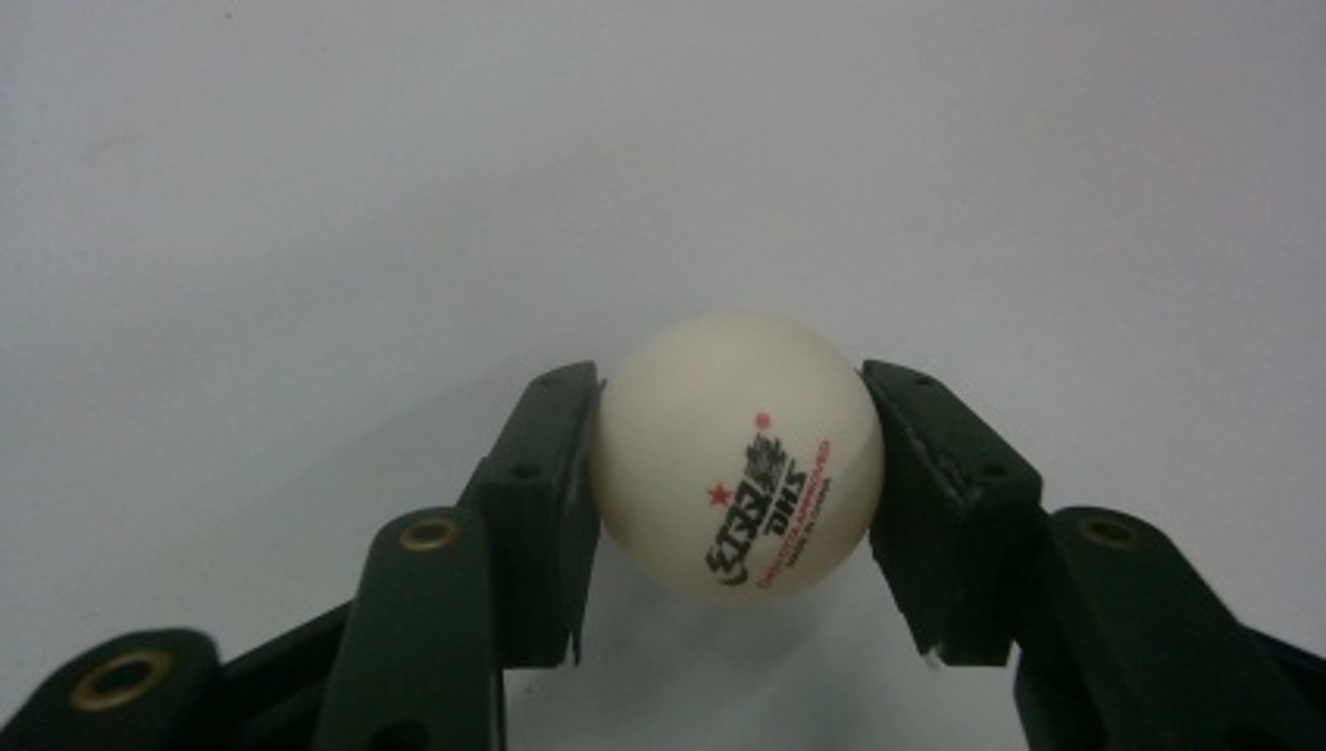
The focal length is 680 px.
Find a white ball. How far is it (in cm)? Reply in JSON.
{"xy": [739, 436], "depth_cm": 6.9}
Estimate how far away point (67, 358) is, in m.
0.121
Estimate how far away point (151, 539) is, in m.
0.109
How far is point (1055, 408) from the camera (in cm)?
15.2
